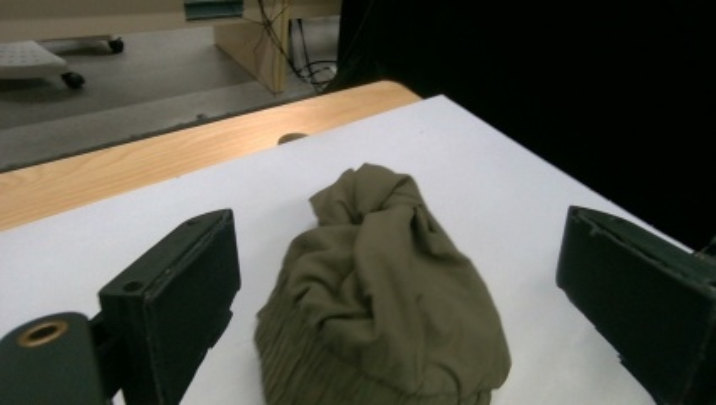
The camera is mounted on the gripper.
Prompt: How far would I have to move to get from the cloth @ [380, 296] to point [471, 159] in a straight line, in cm?
Response: ~34 centimeters

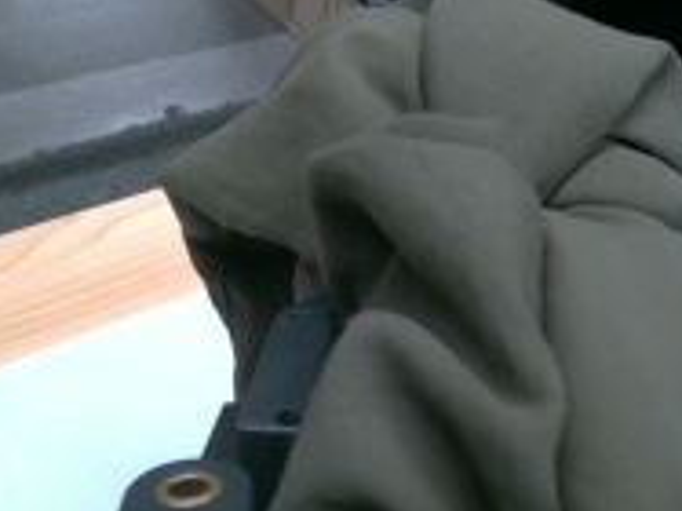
Prompt: How far would I have to move to get from the cloth @ [527, 406] to point [341, 231] in a straight line, in cm?
Response: ~3 centimeters

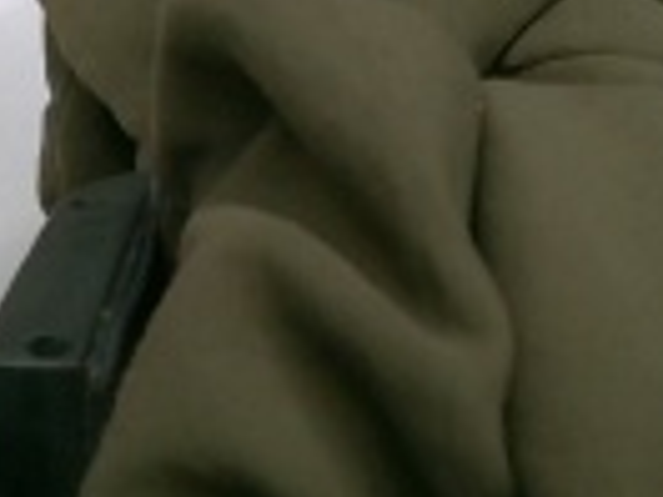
Prompt: How far would I have to move to get from point [489, 2] to the fabric @ [419, 273] in a straight line, in cm?
Response: ~3 centimeters

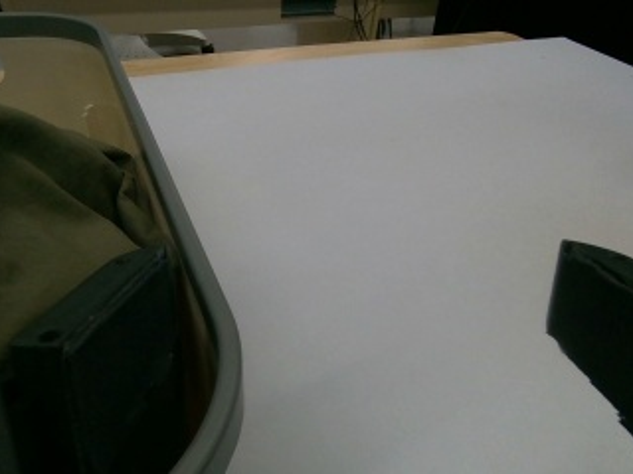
Prompt: How far would I have to move to get from point [283, 182] to point [610, 105] in a straight line, in cm?
Response: ~39 centimeters

